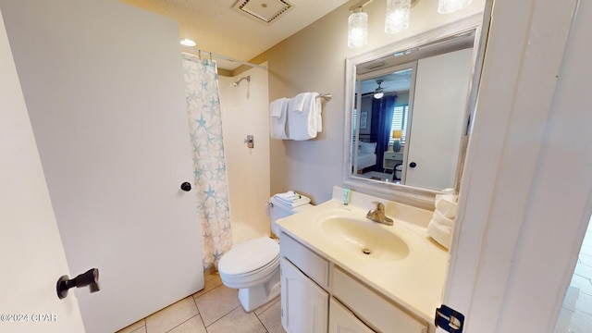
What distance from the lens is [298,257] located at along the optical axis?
3.31 feet

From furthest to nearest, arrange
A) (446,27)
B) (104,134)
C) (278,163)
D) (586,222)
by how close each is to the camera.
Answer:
(278,163), (104,134), (446,27), (586,222)

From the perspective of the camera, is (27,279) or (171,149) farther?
(171,149)

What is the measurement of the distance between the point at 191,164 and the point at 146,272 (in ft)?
2.60

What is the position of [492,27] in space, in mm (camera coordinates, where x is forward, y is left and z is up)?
(324, -320, 227)

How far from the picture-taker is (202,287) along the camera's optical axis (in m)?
1.63

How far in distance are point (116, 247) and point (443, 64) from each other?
210cm

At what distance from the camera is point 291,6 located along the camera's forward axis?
1297 millimetres

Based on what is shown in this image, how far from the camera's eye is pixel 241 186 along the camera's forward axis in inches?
105

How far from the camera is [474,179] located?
357 millimetres

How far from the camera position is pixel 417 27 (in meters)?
1.01

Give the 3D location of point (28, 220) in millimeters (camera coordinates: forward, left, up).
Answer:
(461, 621, -125)

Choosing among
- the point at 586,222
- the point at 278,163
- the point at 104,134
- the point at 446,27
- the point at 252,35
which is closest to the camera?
the point at 586,222

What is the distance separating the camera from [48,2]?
3.07 feet

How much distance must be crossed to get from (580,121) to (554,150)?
44 millimetres

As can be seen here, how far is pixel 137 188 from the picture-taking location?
126 cm

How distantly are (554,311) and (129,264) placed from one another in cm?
182

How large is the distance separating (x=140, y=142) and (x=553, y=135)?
1639mm

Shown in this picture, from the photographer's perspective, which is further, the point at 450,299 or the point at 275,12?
the point at 275,12

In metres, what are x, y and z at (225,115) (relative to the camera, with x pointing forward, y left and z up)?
(2.55, 0.91, 0.66)

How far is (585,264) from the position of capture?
16.3 inches

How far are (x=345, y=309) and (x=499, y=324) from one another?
1.91 ft

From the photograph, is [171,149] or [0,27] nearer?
[0,27]
